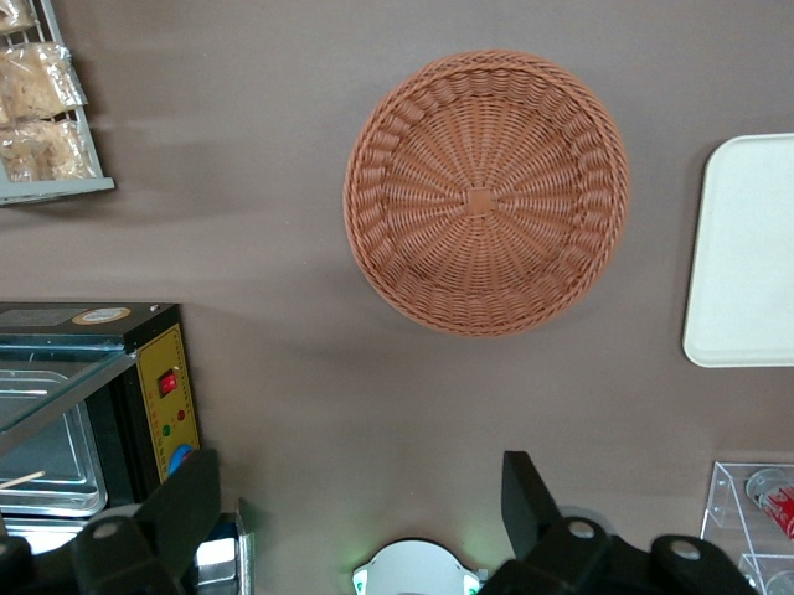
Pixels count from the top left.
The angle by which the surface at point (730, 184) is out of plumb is 89 degrees.
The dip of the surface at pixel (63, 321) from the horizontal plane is 89 degrees.
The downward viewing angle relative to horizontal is 73 degrees.
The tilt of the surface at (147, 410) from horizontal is 86 degrees.
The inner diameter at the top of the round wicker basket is 10.8 inches.
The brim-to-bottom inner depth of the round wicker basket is 1.9 inches.
